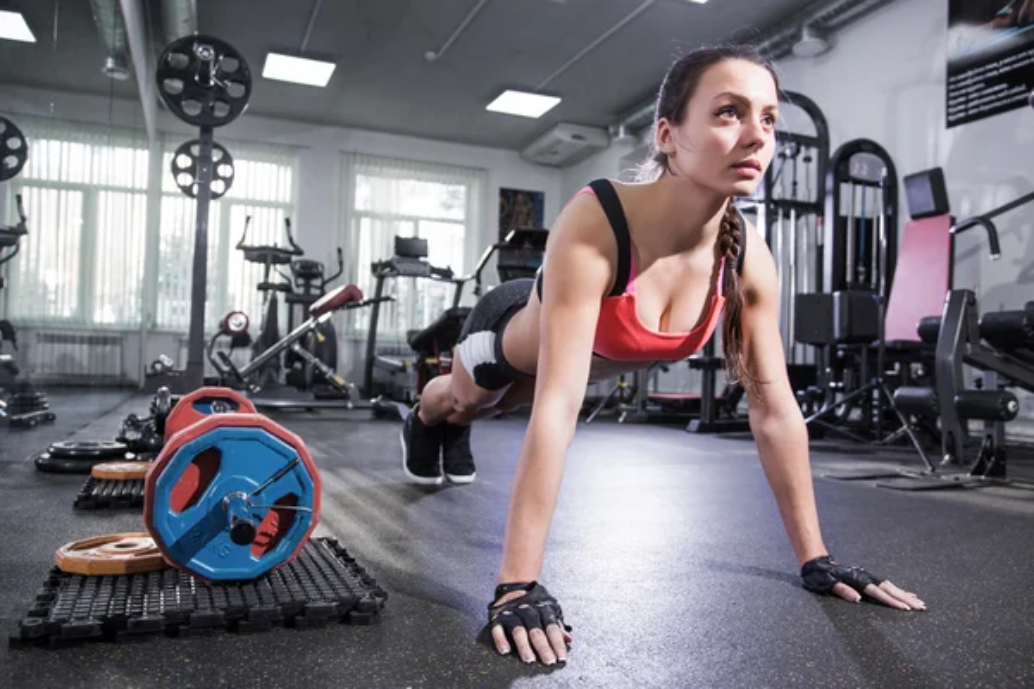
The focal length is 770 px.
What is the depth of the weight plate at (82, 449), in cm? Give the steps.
Edge pixels: (46, 450), (128, 449)
Actual size ~ 26.9 cm
Size in the image = sqrt((128 - 46)**2 + (450 - 449)**2) = 82 px
Distance = focal length * actual size / size in the image = 770 * 26.9 / 82 = 252.6 cm
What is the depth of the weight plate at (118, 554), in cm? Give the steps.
Edge pixels: (53, 561), (160, 551)
Actual size ~ 17.2 cm
Size in the image = sqrt((160 - 53)**2 + (561 - 551)**2) = 107 px
Distance = focal length * actual size / size in the image = 770 * 17.2 / 107 = 123.8 cm
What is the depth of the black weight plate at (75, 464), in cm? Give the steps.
Edge pixels: (41, 453), (114, 459)
Actual size ~ 23.1 cm
Size in the image = sqrt((114 - 41)**2 + (459 - 453)**2) = 73 px
Distance = focal length * actual size / size in the image = 770 * 23.1 / 73 = 243.7 cm
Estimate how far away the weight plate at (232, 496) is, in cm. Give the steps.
Edge pixels: (143, 496), (321, 496)
Actual size ~ 26.1 cm
Size in the image = 321 - 143 = 178 px
Distance = focal length * actual size / size in the image = 770 * 26.1 / 178 = 112.9 cm
